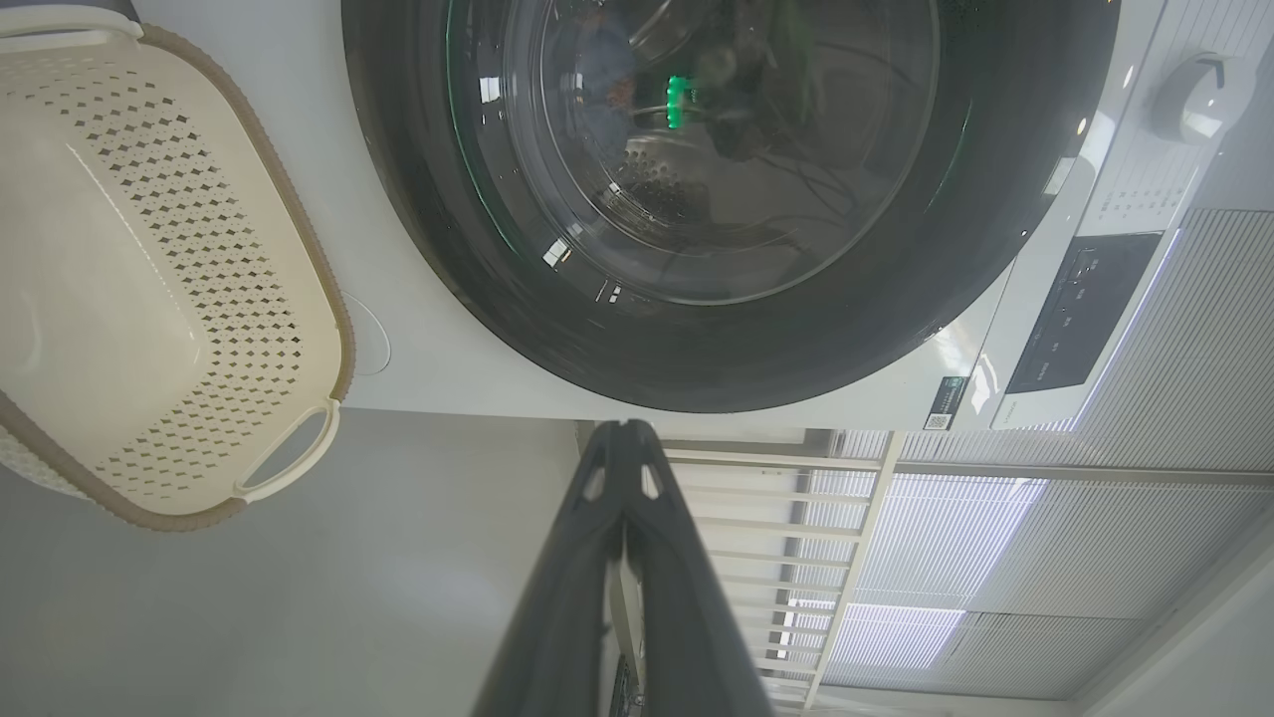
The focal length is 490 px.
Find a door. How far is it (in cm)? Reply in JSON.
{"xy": [698, 349], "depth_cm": 39.5}
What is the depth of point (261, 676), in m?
0.467
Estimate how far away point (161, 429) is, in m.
0.371
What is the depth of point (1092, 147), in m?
0.292
